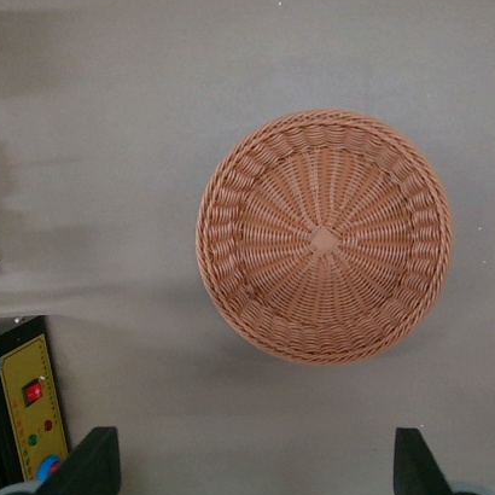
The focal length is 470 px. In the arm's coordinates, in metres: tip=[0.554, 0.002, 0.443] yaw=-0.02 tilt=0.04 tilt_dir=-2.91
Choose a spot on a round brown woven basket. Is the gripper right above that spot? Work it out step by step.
Round brown woven basket: pixel (322, 242)
Going straight down, the gripper lands at: (298, 266)
Error right in the picture ≈ 0.030 m
Error up in the picture ≈ 0.031 m
Picture right, in the arm's axes = (cos(yaw), sin(yaw)) = (cos(-0.02), sin(-0.02)) = (1.000, -0.020)
Picture up, in the arm's axes = (-sin(yaw), cos(yaw)) = (0.020, 1.000)
Move = error right * picture right + error up * picture up = 0.030 * (1.000, -0.020) + 0.031 * (0.020, 1.000) = (0.031, 0.030) m
New position = tip + move = (0.554, 0.002) + (0.031, 0.030) = (0.585, 0.032) m
Distance to move = sqrt(0.031^2 + 0.030^2) = 0.043 m
Lined up (within 0.02 m)? 0.043 >= 0.02, so no
